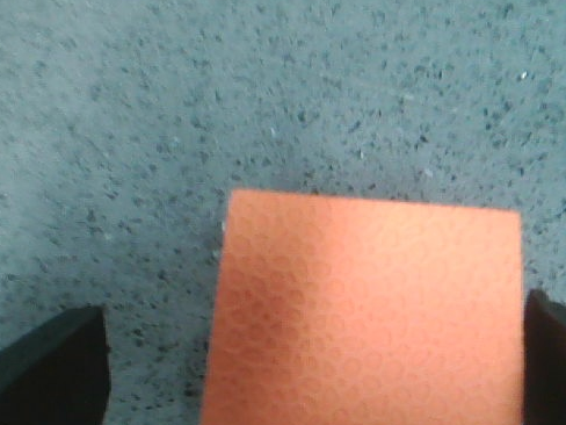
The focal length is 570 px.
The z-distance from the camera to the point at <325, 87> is 7.6 in.
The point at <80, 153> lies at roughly 7.7 in from the camera.
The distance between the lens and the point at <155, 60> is 8.0 in.
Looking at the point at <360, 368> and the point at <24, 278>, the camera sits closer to the point at <360, 368>.
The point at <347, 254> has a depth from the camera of 4.5 in.
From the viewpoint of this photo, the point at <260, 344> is 4.4 in away.
